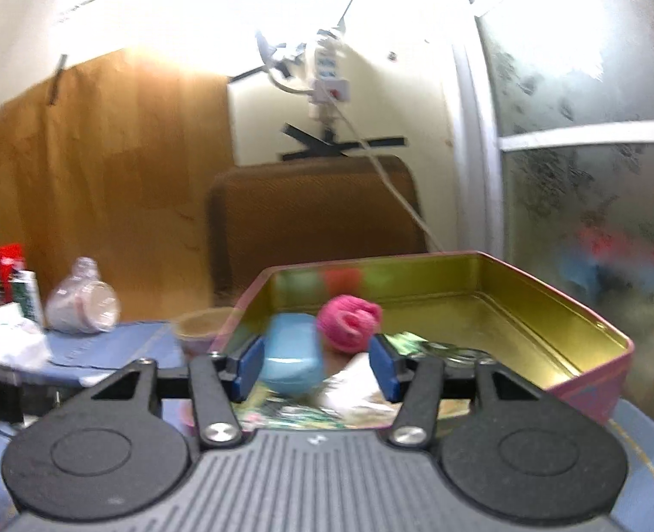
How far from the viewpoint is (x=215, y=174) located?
20.32 inches

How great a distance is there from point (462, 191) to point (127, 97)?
664mm

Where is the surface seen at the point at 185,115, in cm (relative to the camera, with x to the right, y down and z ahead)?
(-24.8, -26.7, 48.0)

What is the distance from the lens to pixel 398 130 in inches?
21.51

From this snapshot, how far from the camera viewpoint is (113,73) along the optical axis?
43.4cm

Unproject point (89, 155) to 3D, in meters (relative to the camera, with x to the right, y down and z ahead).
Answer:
(-0.458, -0.216, 0.467)

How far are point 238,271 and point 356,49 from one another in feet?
1.525

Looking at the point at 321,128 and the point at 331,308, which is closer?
the point at 331,308

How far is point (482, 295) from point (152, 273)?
0.559 m

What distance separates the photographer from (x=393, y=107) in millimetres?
537

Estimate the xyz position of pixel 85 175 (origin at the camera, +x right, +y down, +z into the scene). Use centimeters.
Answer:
(-46.8, -17.8, 47.4)

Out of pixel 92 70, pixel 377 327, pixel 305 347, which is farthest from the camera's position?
pixel 92 70

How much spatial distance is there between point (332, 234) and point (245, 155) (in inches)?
8.13

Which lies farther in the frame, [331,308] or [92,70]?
[92,70]

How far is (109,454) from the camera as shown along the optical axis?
41 mm

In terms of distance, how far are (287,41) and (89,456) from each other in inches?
24.76

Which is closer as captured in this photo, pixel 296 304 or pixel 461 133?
pixel 296 304

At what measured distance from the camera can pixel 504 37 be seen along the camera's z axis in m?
0.377

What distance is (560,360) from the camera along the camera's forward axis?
0.769 ft

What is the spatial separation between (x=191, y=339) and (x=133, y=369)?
232 mm

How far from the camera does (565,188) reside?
1.164 feet

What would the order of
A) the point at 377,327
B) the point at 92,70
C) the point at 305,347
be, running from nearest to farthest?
the point at 305,347, the point at 377,327, the point at 92,70

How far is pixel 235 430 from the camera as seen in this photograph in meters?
0.057
